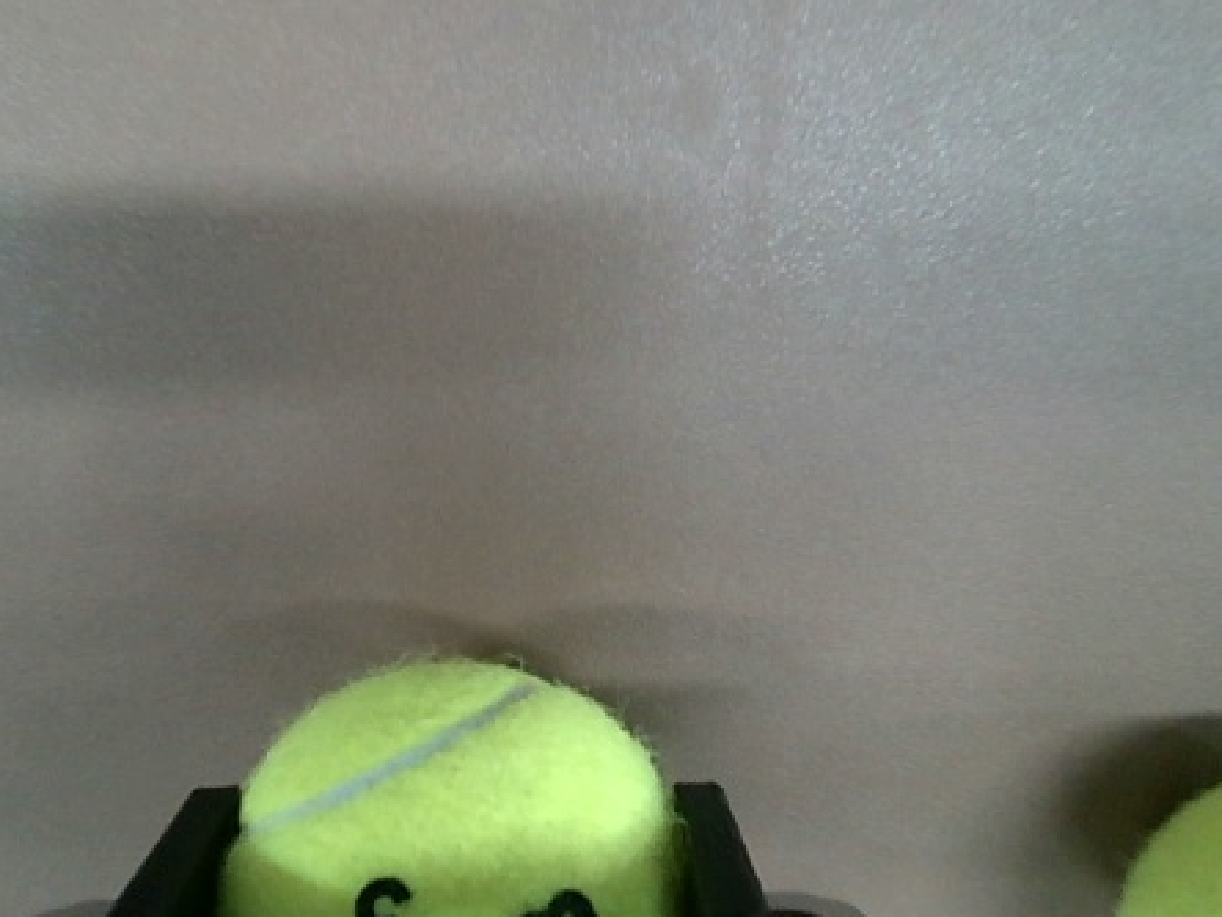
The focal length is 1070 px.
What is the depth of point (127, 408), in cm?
17.2
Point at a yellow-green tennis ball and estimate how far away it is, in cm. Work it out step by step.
Location: (449, 879)
Opposite edges: (224, 878), (675, 878)
Span in pixels = 675 - 224 = 451 px
Real span ≈ 5.5 cm
Depth = focal length * real span / span in pixels = 1070 * 5.5 / 451 = 13.0 cm
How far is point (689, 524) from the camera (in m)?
0.172
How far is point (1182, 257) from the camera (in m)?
0.162
